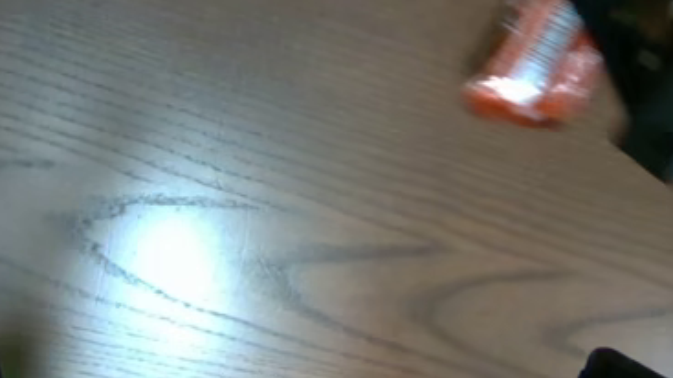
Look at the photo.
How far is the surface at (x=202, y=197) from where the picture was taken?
It's 315 millimeters away.
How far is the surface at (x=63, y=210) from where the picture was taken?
It's 303 millimeters away.
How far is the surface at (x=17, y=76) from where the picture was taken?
It's 271 millimeters away.
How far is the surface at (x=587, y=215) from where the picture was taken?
It's 364 millimeters away.
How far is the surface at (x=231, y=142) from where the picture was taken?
It's 304 millimeters away.
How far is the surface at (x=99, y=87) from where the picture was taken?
It's 280 millimeters away.
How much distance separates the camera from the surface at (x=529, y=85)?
Depth: 308 millimeters.
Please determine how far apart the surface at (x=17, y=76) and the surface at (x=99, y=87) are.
My estimate is 39 millimeters.
